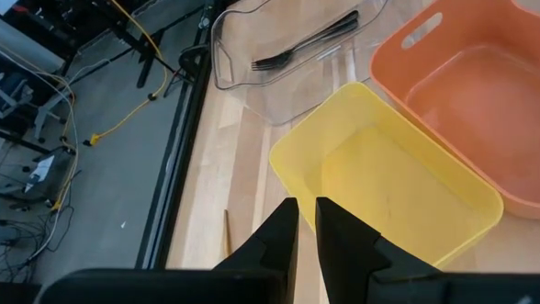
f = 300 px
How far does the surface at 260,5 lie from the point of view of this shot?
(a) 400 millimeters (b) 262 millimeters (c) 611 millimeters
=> c
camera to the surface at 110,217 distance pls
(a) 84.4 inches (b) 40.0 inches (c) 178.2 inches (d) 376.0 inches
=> a
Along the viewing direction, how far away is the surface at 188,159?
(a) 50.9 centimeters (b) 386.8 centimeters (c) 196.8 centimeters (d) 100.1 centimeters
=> a
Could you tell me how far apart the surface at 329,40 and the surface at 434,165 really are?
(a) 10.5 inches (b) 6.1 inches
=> a
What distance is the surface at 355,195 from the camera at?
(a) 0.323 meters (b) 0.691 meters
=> a
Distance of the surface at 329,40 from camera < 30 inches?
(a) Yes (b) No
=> a
